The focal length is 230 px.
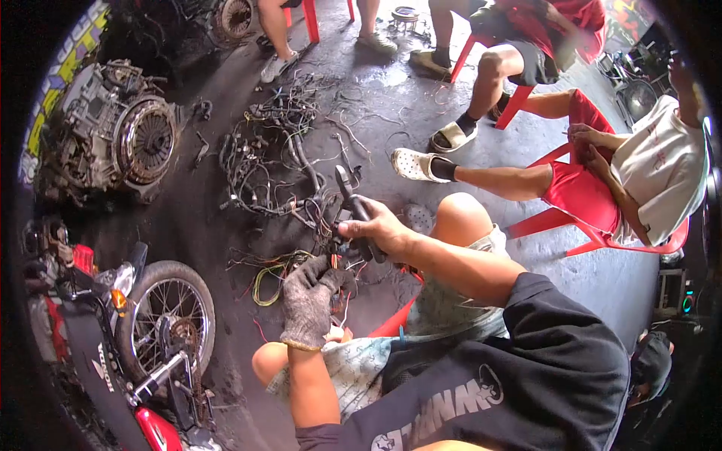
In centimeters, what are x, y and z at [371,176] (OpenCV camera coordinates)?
(1.5, -21.9, 96.6)

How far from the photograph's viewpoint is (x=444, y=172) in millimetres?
836

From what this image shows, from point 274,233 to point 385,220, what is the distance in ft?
2.536

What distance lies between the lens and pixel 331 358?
15.57 inches

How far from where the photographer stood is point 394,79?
3.474ft

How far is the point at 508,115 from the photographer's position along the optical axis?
0.852 m

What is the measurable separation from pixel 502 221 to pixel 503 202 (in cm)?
8.5

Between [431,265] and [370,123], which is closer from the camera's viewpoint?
[431,265]

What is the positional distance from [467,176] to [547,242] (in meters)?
0.606

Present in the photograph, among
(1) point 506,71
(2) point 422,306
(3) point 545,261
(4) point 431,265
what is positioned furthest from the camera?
(3) point 545,261

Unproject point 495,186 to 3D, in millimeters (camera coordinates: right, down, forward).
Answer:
(448, -143, 710)

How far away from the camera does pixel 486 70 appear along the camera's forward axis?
535 millimetres

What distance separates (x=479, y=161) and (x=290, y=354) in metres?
1.064

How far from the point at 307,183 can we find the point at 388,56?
0.942m

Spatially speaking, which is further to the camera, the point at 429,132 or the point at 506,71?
the point at 429,132

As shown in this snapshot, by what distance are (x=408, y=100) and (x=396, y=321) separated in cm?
101.1

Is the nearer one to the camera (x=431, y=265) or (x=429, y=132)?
(x=431, y=265)

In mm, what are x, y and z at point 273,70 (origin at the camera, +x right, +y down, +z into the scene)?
(-550, -926, 1043)

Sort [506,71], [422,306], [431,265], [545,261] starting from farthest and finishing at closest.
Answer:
[545,261] > [506,71] > [422,306] > [431,265]

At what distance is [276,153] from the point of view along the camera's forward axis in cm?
96.9

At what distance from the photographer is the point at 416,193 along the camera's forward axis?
959 millimetres

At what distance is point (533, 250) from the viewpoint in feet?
2.930

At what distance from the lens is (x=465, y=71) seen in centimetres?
103.6
